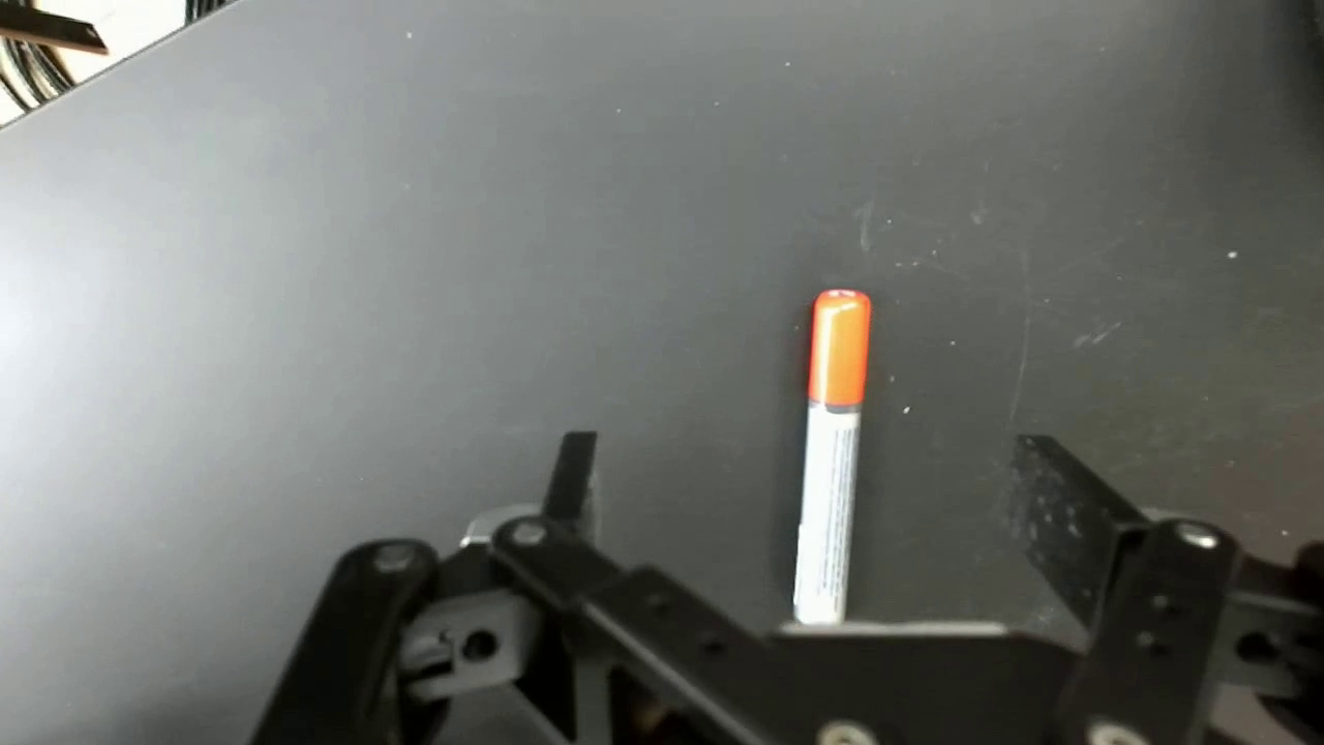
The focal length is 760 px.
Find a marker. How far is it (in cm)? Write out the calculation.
Location: (839, 353)
Endpoints: (806, 455), (856, 459)
Apparent size = sqrt((856 - 806)**2 + (459 - 455)**2) = 50 px
Real size ~ 1.7 cm
Distance from the camera = focal length * real size / apparent size = 760 * 1.7 / 50 = 25.8 cm
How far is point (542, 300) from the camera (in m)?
0.258
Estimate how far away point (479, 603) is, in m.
0.111
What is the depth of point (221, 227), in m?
0.248
